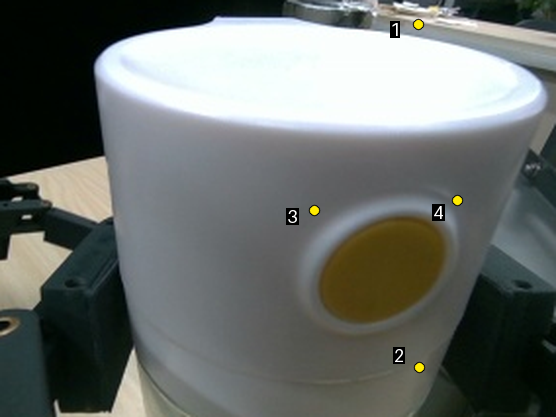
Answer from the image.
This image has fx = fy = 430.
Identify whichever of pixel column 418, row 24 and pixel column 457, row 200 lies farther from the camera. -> I'd go with pixel column 418, row 24.
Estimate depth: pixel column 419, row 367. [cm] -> Depth: 7.3 cm.
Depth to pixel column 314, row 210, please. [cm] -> Its depth is about 4.9 cm.
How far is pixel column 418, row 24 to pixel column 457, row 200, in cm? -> About 171.3 cm, straight-line.
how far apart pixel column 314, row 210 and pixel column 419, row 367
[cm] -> That's roughly 4.1 cm.
